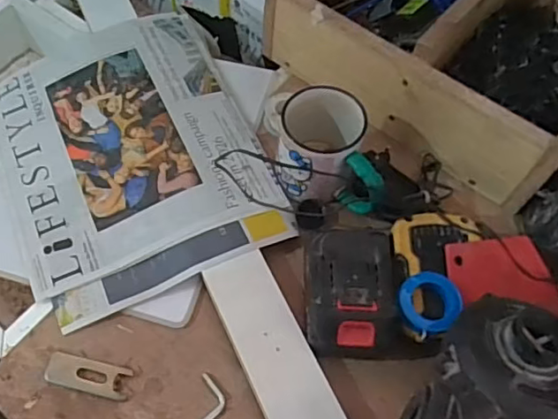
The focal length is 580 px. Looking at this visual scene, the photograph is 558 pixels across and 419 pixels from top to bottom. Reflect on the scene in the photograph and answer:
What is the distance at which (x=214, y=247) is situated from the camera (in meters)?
0.565

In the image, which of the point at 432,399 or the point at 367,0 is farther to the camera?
the point at 367,0

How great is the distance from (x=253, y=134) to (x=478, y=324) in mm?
304

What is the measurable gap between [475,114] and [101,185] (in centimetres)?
37.7

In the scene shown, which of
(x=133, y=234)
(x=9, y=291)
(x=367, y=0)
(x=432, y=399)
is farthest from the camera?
(x=367, y=0)

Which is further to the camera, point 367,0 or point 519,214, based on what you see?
point 367,0

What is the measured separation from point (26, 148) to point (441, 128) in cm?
44.4

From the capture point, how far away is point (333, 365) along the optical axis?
0.524m

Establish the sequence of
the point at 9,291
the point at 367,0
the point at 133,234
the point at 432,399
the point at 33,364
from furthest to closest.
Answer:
the point at 367,0
the point at 9,291
the point at 133,234
the point at 33,364
the point at 432,399

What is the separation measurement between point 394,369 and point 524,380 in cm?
13.6

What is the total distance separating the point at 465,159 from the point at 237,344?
0.300 meters

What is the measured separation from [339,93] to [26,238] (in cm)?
34.6

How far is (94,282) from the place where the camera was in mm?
550

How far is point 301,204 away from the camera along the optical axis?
2.010ft

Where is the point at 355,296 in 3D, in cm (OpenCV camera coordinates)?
(6.4, 7.5, 51.2)

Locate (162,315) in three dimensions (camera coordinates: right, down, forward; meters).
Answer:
(-0.112, 0.101, 0.544)

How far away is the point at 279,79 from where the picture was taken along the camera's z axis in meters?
0.696

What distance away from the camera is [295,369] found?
0.508 metres

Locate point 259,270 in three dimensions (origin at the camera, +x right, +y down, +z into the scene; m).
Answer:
(-0.020, 0.058, 0.551)

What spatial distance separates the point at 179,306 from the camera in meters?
0.548

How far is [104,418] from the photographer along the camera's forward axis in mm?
497

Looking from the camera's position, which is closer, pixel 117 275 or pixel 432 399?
pixel 432 399

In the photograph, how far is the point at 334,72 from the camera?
0.653 metres
